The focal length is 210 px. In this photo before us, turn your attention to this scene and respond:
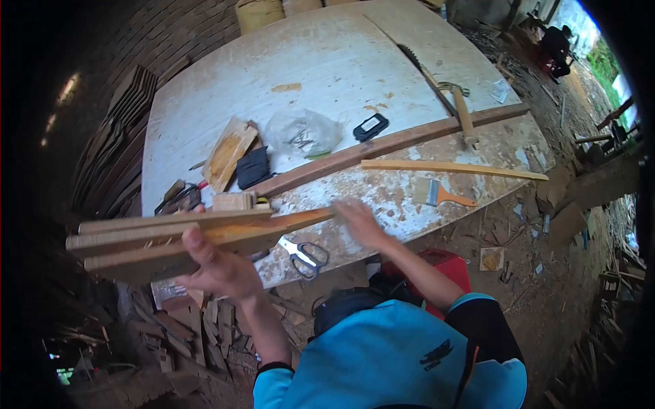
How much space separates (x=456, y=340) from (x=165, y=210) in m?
0.92

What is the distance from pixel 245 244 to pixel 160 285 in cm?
78.3

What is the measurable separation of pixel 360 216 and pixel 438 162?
279 mm

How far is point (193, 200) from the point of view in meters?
0.58

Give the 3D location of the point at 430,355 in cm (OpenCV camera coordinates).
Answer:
(11.8, 17.2, 18.5)

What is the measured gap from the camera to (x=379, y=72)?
623 mm

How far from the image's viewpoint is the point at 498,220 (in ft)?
3.98

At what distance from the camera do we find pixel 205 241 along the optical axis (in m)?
0.13

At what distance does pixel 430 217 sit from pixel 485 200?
20.0cm

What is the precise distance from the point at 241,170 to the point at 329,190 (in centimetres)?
25.1

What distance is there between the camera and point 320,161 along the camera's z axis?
514 mm

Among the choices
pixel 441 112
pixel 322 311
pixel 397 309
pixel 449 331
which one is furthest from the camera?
pixel 441 112

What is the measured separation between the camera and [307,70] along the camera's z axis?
65.1 centimetres

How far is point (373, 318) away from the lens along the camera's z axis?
336mm

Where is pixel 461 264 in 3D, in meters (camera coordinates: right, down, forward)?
(0.523, 0.216, 0.709)

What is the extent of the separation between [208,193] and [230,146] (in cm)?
16.9

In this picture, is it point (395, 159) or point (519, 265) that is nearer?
point (395, 159)

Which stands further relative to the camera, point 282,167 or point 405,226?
point 282,167

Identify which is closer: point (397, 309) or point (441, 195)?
point (397, 309)

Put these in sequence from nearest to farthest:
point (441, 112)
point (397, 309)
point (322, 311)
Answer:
1. point (397, 309)
2. point (322, 311)
3. point (441, 112)

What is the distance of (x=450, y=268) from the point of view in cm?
69.2

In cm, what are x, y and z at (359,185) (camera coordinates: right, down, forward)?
(7.2, -6.8, 54.2)

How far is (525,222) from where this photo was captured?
1245 mm
